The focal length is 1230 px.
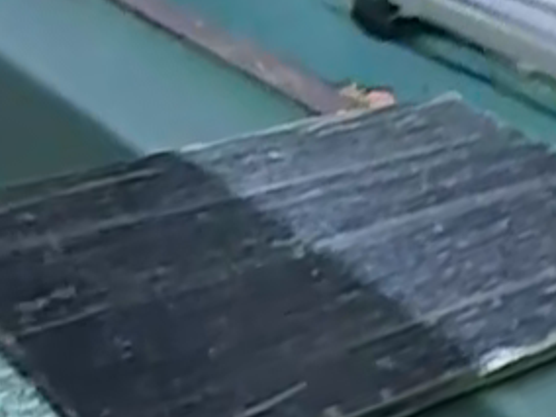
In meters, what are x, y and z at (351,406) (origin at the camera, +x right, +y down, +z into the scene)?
(0.038, 0.102, 0.632)

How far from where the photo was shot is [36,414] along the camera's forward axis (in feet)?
1.472

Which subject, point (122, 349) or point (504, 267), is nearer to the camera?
point (122, 349)

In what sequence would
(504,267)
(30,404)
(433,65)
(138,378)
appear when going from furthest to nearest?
(433,65) → (504,267) → (138,378) → (30,404)

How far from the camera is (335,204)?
83.2cm

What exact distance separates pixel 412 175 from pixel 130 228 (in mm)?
213

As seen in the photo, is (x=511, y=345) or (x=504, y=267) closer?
(x=511, y=345)

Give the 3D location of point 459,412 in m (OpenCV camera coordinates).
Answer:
(0.096, 0.108, 0.645)

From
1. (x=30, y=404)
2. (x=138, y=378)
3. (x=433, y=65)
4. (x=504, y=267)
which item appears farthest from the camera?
(x=433, y=65)

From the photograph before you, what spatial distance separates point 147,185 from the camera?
2.705 ft

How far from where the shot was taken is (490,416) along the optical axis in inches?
25.48

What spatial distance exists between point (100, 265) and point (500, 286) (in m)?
0.240

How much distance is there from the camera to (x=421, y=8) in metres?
1.169

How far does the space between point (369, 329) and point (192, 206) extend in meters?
0.178

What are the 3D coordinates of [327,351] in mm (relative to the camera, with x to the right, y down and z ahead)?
(27, 77, 665)

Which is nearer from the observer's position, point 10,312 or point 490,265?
point 10,312

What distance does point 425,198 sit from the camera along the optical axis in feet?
2.788

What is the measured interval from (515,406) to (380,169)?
27.1 centimetres

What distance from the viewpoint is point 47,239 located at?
2.540 feet

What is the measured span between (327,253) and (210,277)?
8.4cm

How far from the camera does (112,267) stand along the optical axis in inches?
29.28

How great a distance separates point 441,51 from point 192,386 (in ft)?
1.975

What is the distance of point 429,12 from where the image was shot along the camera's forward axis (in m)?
1.164
